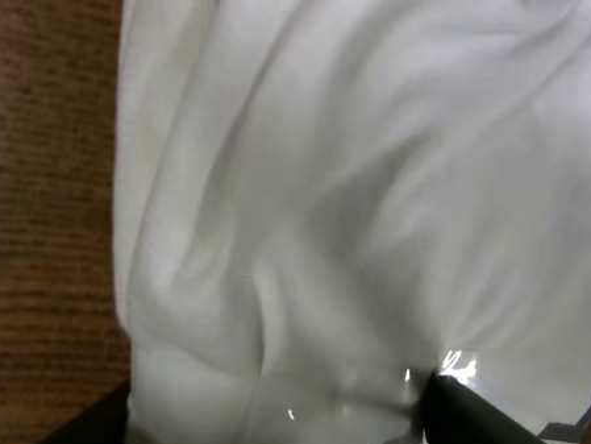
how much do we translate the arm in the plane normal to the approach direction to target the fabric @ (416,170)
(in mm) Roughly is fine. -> right by 29, up by 41
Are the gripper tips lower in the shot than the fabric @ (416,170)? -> yes
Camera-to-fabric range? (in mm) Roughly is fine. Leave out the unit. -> 109
